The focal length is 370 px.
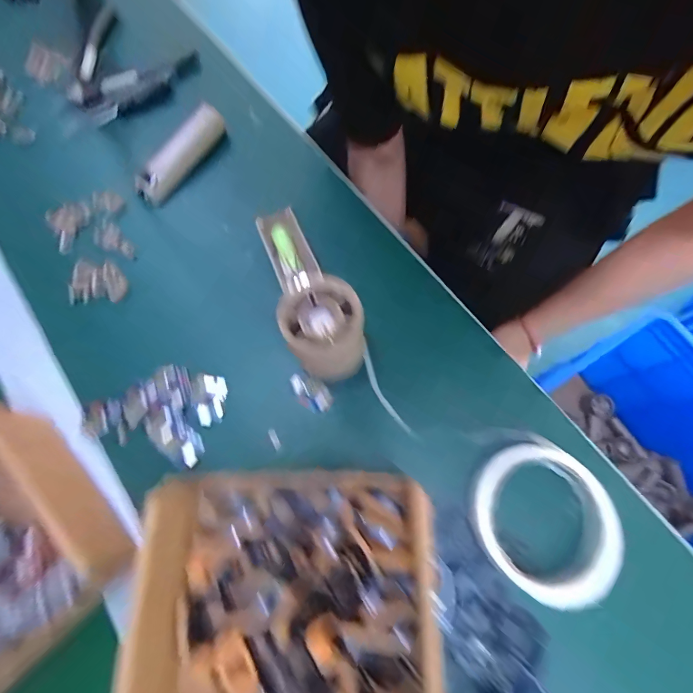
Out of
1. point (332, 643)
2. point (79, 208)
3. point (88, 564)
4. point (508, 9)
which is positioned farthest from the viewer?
point (79, 208)

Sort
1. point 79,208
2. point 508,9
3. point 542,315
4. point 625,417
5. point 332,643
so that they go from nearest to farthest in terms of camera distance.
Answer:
point 332,643, point 508,9, point 79,208, point 542,315, point 625,417

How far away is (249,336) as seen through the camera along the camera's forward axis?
1.492ft

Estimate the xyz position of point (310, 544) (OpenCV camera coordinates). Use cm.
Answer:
(-2.4, 13.2, 24.8)

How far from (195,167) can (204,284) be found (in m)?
0.11

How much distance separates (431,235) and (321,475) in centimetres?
37.6

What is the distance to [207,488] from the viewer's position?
0.846 feet

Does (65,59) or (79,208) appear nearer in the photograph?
(79,208)

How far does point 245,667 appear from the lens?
225 mm

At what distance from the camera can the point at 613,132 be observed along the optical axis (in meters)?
0.27

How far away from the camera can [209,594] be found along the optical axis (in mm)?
248

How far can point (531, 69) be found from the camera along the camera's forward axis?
1.018 feet

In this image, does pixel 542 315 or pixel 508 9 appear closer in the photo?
pixel 508 9

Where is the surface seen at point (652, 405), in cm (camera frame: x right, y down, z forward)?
(66.8, 12.8, 81.2)

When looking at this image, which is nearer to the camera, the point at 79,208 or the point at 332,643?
the point at 332,643

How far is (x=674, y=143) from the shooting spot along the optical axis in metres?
0.24

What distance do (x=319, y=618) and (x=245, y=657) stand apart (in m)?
0.05

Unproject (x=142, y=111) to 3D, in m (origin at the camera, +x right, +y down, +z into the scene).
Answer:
(-0.205, -0.237, 0.376)

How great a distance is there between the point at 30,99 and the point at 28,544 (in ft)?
1.42

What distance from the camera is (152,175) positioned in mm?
353

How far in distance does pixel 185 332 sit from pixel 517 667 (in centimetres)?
38.5

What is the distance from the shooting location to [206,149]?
0.36 metres

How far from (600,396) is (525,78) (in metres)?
0.84
